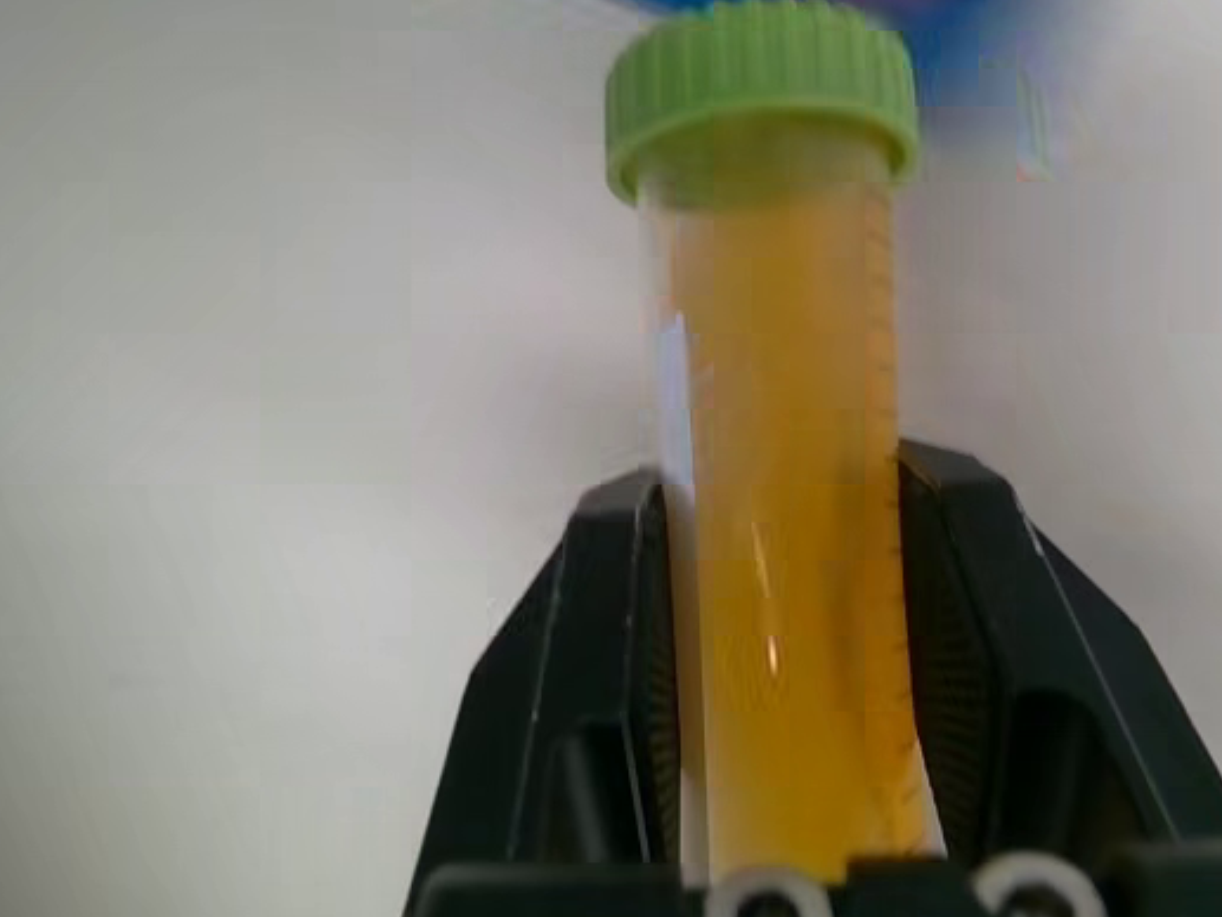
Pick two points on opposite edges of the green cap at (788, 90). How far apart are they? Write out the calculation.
Actual size ≈ 2.9 cm
Edges: (606, 106), (910, 80)
Size in the image = √((910 - 606)² + (106 - 80)²) = 305 px
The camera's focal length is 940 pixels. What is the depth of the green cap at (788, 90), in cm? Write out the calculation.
Depth = focal length · actual size / size in the image = 940 · 2.9 / 305 = 8.9 cm
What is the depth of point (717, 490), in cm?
8.7
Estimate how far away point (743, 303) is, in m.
0.09
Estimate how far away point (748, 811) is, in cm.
8.6
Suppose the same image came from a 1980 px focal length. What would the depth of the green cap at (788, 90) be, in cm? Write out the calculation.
Depth = focal length · actual size / size in the image = 1980 · 2.9 / 305 = 18.8 cm
